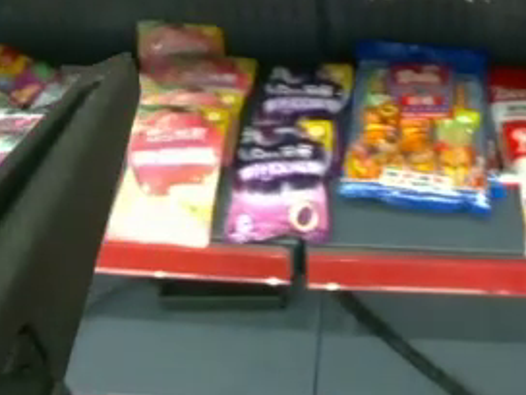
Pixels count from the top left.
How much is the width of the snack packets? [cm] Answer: 16.1 cm.
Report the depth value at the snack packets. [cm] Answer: 71.5 cm.
